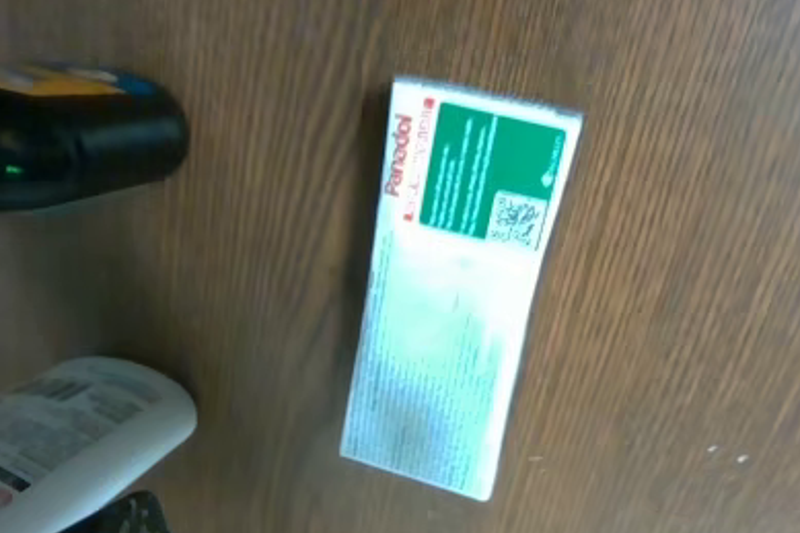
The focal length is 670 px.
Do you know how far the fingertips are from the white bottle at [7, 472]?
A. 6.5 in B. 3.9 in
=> A
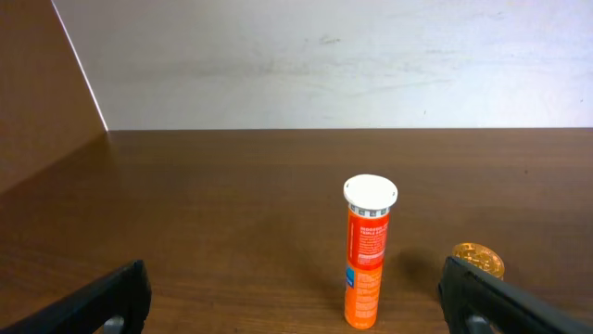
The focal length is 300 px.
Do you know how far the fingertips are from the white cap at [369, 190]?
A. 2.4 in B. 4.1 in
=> B
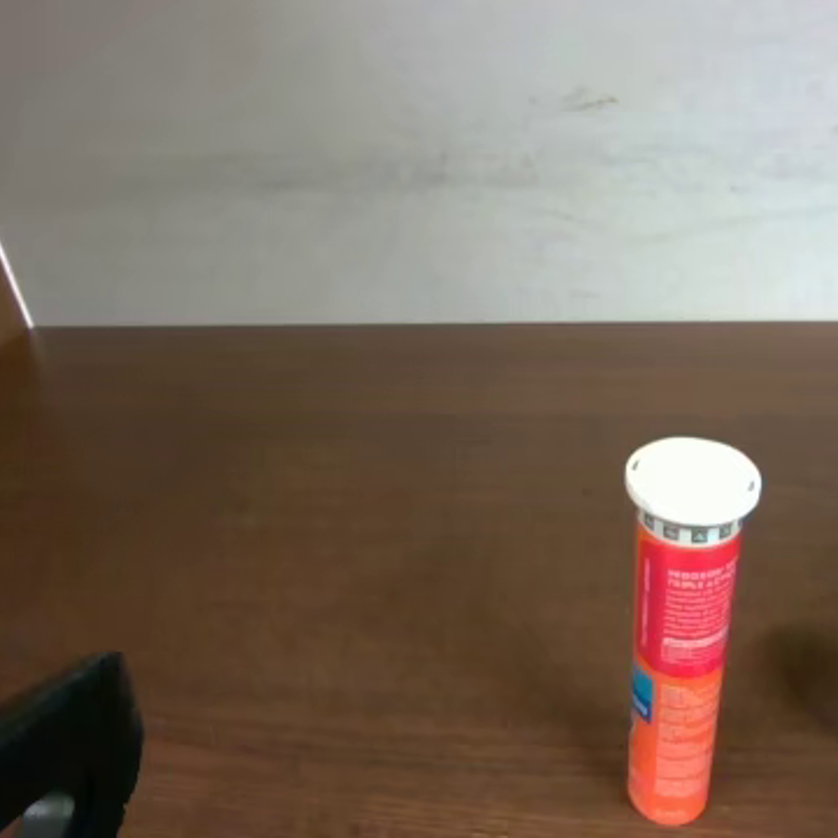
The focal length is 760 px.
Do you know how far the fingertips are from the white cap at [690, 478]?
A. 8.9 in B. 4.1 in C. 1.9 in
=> B
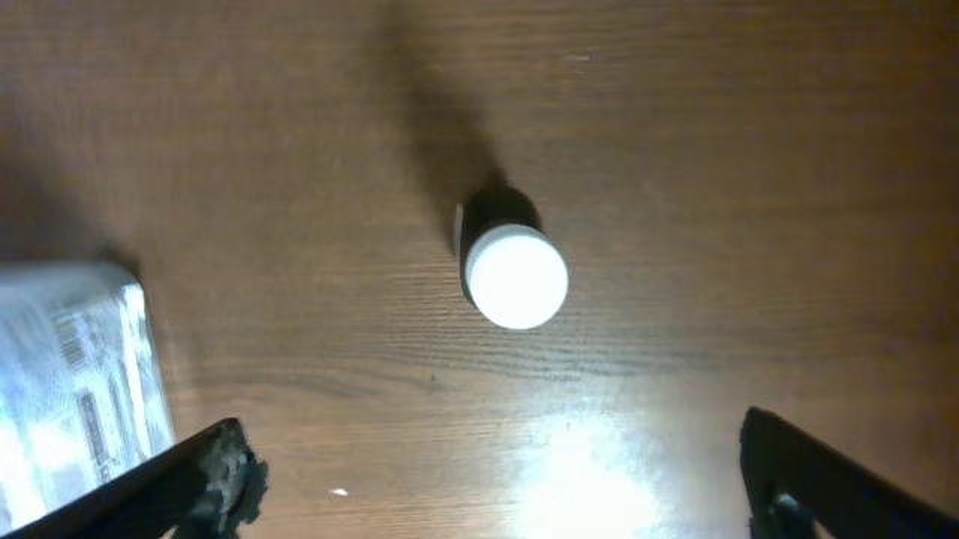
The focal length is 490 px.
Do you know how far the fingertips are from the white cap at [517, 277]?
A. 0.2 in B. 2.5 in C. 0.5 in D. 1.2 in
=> B
